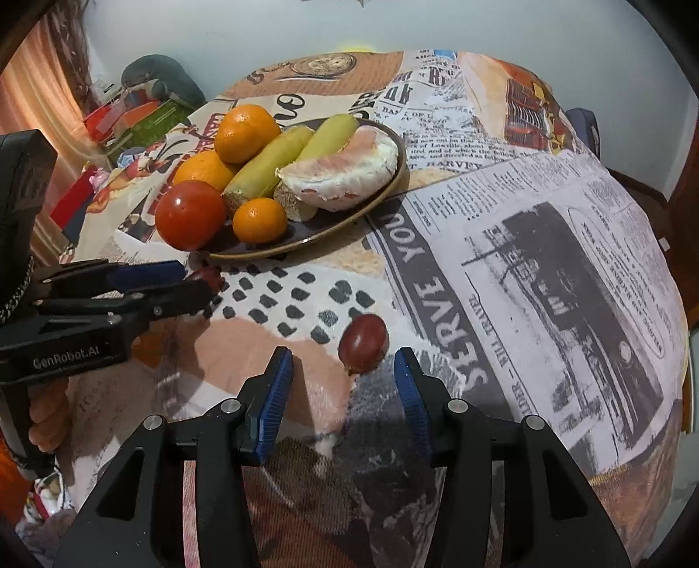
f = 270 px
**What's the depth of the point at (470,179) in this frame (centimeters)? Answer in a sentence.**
The distance from the camera to the point at (470,179) is 18.0 cm.

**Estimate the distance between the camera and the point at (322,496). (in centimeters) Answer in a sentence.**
The distance from the camera to the point at (322,496) is 9.2 cm.

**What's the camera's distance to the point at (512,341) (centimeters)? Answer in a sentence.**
Along the camera's viewing axis, the point at (512,341) is 11.6 cm out.

